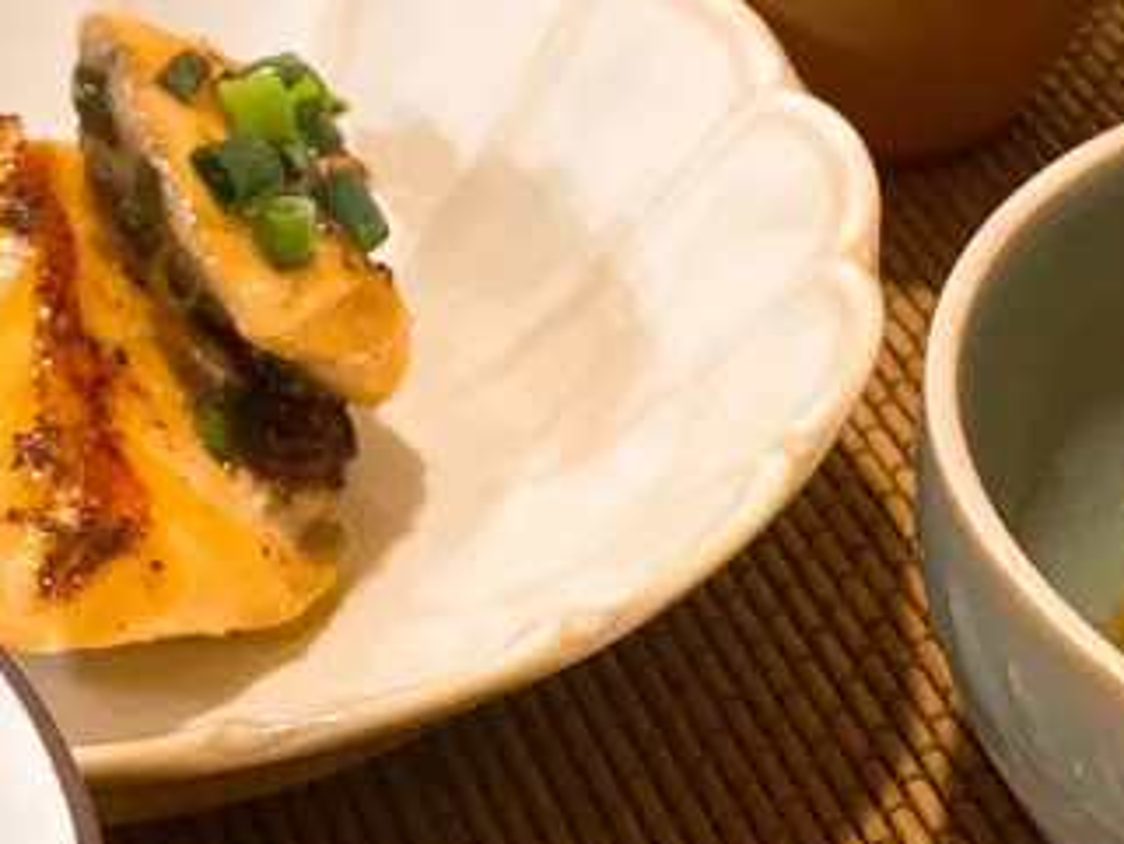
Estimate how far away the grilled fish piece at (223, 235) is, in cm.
45.0
